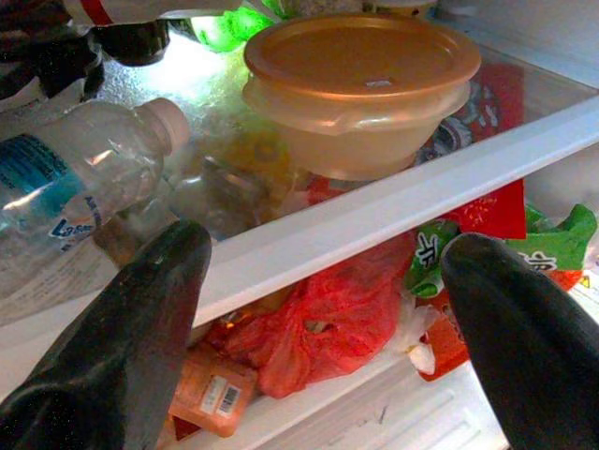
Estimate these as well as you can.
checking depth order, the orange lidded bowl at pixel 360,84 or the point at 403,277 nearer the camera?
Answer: The orange lidded bowl at pixel 360,84 is closer.
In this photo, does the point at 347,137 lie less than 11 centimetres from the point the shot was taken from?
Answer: no
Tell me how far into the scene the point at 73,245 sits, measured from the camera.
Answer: About 18.2 centimetres.
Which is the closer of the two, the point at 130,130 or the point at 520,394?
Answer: The point at 520,394 is closest.
